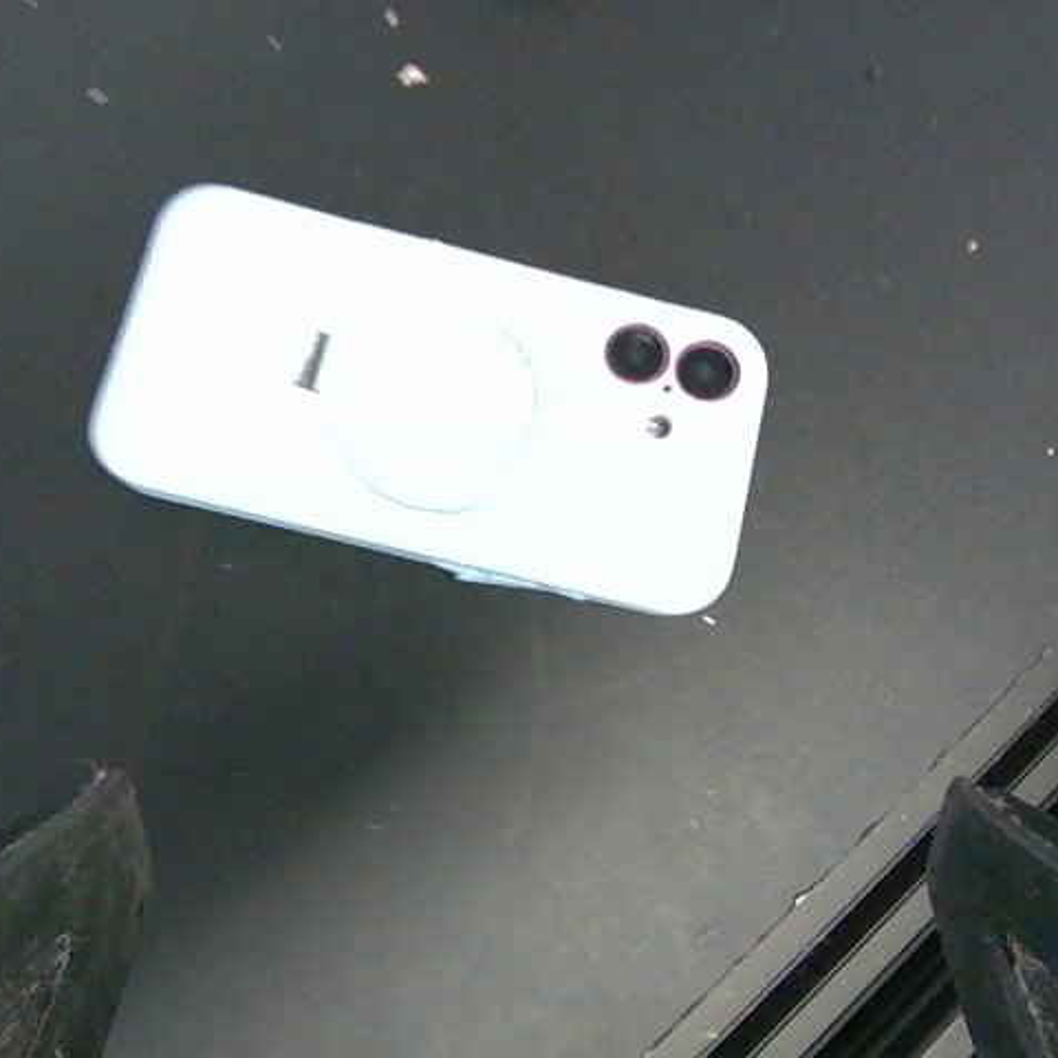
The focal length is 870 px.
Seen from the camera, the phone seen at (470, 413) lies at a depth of 20.7 cm.
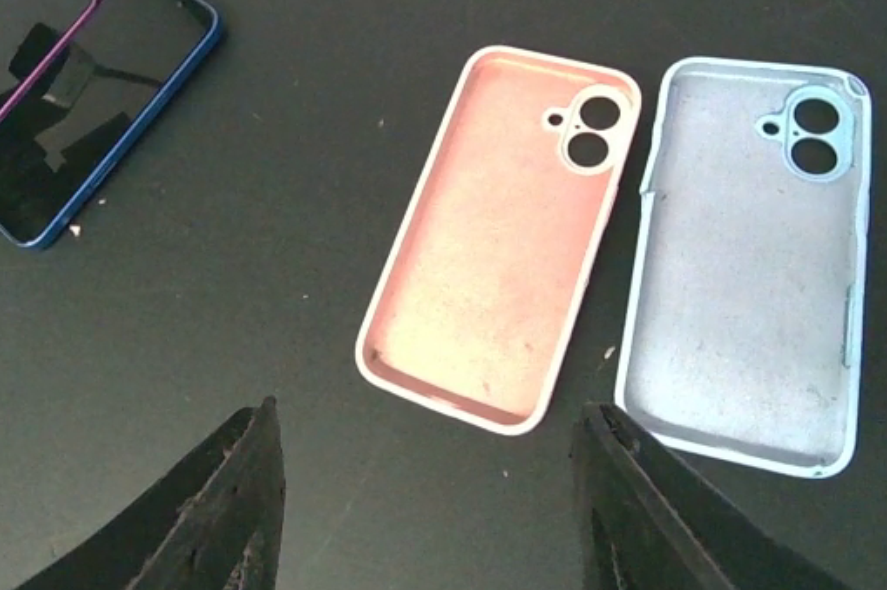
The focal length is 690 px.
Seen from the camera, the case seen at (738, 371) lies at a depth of 23.8 cm.
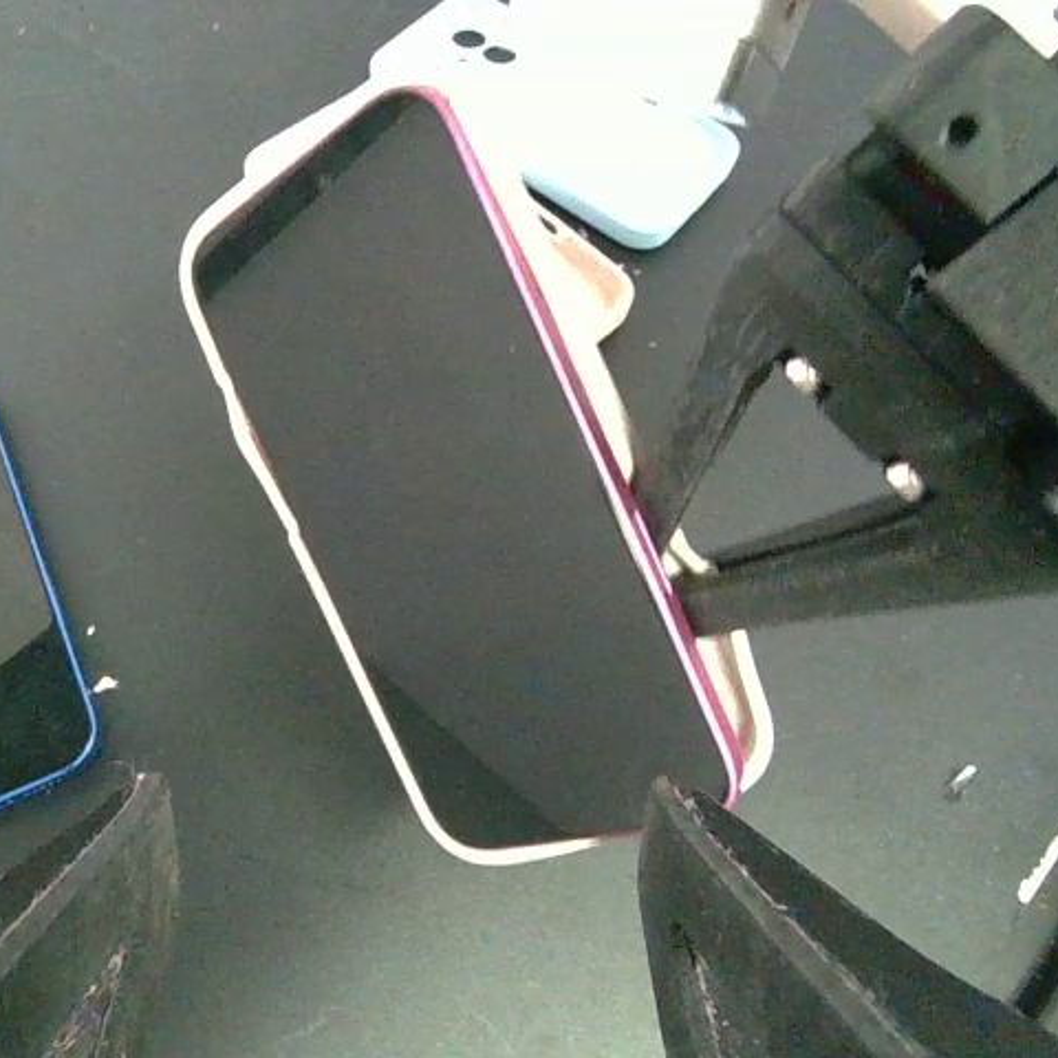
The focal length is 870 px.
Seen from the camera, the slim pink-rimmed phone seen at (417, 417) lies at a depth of 16.2 cm.
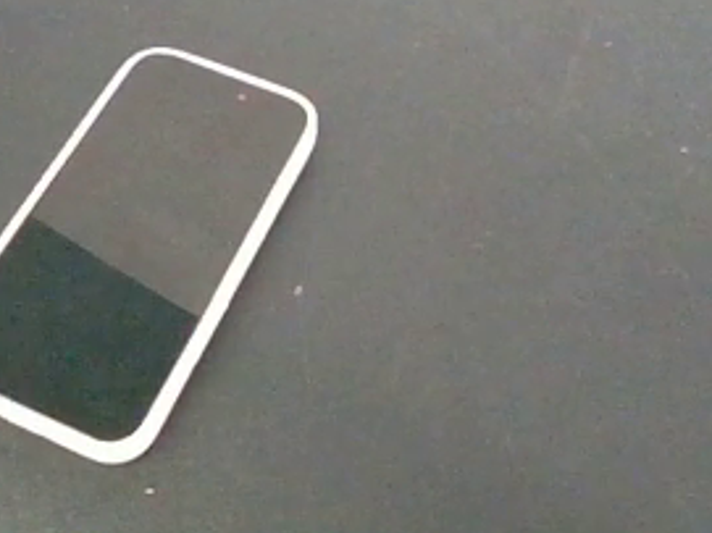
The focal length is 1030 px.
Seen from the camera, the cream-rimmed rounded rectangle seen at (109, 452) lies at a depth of 29.9 cm.
